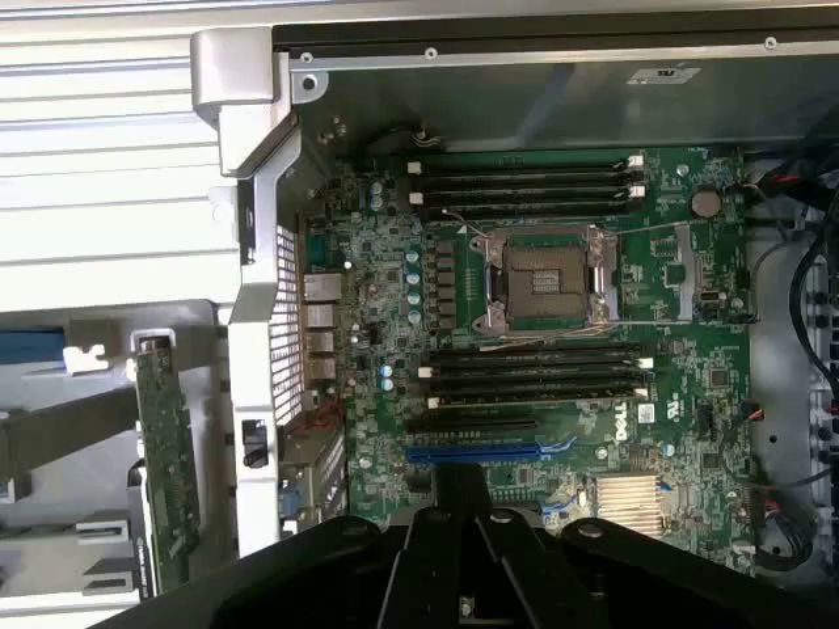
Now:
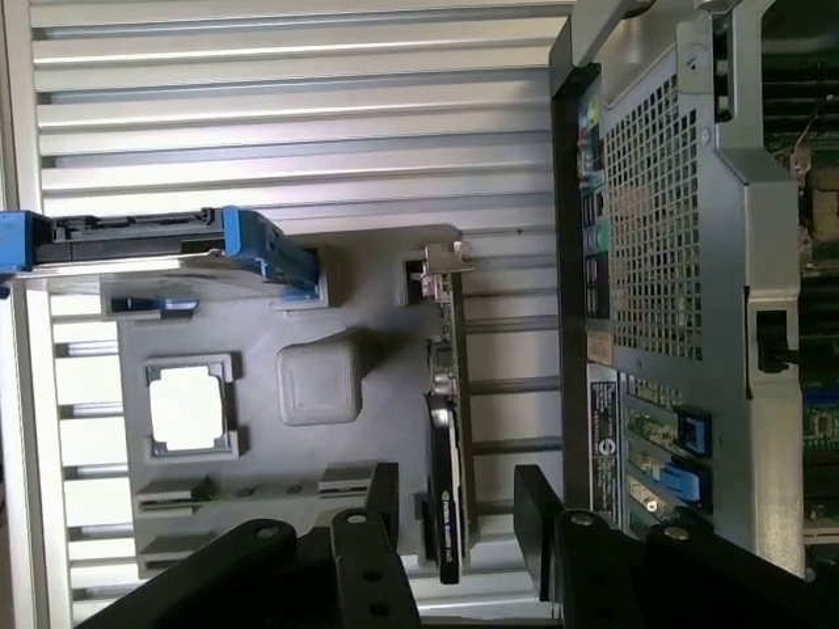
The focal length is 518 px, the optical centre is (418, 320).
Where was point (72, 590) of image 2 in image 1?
out of view
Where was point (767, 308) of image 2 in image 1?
[249, 417]
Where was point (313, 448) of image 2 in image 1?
[89, 492]
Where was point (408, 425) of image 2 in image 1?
hidden
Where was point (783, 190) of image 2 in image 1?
[255, 328]
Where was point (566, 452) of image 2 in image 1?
hidden
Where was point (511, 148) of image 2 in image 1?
hidden
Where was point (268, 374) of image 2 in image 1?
hidden
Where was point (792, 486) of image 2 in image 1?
hidden
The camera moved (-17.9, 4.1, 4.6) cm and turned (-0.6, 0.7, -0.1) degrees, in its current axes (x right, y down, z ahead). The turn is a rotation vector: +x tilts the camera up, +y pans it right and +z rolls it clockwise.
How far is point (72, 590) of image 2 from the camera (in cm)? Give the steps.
Same point in image 1: out of view, so can't triangulate
Estimated depth: about 33.2 cm
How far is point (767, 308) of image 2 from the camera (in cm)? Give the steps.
Same point in image 1: (249, 417)
Lens distortion: small
With the camera's turn undone = (249, 417) rotated by (0.6, -0.7, 0.1) degrees = (242, 411)
Shift in x = 242 - 767 = -525 px
Pixels from centre = 242 - 418 = -176 px
Depth = (focal length * move right - pixels from centre * move ahead) / shift = (518 * (-17.9) - (-176) * 4.6) / (-525) = (-9272.2 - (-809.6)) / (-525) = -8462.6 / (-525) = 16.1 cm
